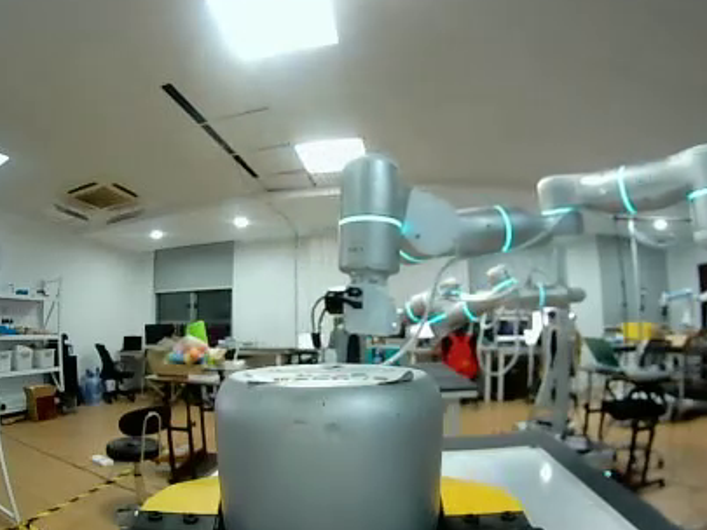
How far into the scene is the spot at <137, 492>, counting from the camera?
Answer:
Depth: 4.7 feet.
If you measured straight from the spot at <137, 492> to the spot at <463, 108> with a ruler, what would you get?
Answer:
I get 10.9 feet.
How far is the spot at <365, 502> from where the picture was taken?
Answer:
The camera is 0.2 feet from the spot at <365, 502>.
Quick one: the spot at <555, 133> nearer the lens than the spot at <245, 271>? (yes/no)
Answer:
yes
How do the spot at <561, 67> and the spot at <463, 108> compare, which is closer to the camera?
Answer:
The spot at <561, 67> is nearer.
Estimate the true distance between the spot at <555, 133> and the spot at <404, 89>.
Answer:
Best guess: 4.7 feet.
I'd like the distance from the camera to the spot at <404, 89>.
Answer:
Roughly 7.8 feet.
